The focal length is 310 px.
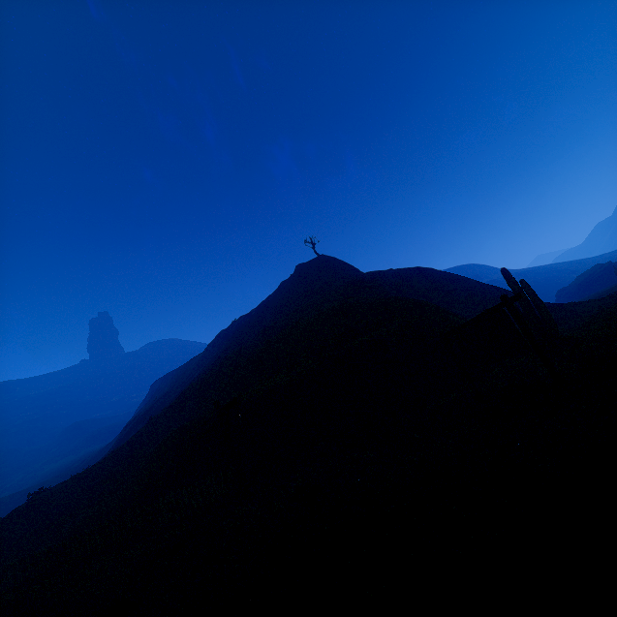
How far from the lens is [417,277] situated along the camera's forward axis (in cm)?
3485

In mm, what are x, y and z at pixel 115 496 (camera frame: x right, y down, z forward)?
(-9953, 9701, 16026)

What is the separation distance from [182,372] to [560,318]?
58.9 metres

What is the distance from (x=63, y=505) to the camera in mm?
20754

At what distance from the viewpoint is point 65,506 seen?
20566 mm

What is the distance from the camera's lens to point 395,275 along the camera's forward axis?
3452 cm

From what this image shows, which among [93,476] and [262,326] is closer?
[93,476]

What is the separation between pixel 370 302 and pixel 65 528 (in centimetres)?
2243

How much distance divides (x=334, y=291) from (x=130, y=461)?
20858 millimetres

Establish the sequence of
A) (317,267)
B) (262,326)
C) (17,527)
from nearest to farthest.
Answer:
(17,527)
(262,326)
(317,267)

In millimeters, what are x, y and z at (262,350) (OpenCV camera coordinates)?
(-3138, 2808, 20988)

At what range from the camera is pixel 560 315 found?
24647mm

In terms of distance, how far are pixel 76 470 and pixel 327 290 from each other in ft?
207

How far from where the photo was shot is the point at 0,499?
5755cm

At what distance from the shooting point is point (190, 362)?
61.9 meters

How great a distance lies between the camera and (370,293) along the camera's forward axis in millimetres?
25023

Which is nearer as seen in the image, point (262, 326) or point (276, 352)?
point (276, 352)

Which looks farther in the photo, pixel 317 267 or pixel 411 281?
pixel 317 267

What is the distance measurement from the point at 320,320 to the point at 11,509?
71452mm

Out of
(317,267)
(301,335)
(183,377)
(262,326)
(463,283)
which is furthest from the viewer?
(183,377)

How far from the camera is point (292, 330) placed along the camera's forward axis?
19469 mm

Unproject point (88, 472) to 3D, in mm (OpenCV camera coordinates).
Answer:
(-17590, 13090, 24835)

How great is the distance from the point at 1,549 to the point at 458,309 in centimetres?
3567
